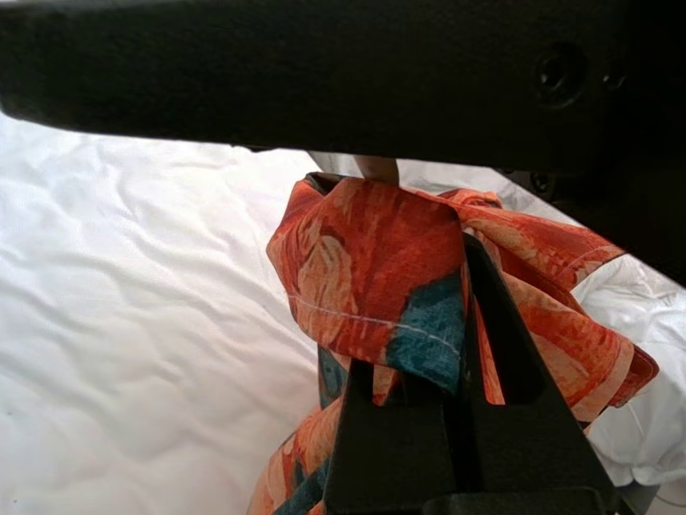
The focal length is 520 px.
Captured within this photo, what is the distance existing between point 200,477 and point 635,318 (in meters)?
0.85

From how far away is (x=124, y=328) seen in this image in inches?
18.11

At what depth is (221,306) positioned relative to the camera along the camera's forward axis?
523 mm

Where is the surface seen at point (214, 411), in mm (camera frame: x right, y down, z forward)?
(-109, 130, 446)

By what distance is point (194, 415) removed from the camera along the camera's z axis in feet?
1.43

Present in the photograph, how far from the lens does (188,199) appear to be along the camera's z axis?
617 millimetres

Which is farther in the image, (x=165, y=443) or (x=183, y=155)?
(x=183, y=155)

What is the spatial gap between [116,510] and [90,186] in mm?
342

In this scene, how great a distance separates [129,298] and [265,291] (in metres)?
0.14

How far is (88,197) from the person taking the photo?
55.7cm

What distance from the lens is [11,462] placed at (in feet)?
1.19

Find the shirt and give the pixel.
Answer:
(365, 265)

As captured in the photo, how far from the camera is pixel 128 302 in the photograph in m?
0.48

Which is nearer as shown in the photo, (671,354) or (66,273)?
(66,273)

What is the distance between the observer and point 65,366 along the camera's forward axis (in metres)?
0.42

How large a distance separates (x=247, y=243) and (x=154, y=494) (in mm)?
292

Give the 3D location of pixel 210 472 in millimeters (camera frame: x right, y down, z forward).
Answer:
(-103, 169, 410)

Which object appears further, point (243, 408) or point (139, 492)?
point (243, 408)
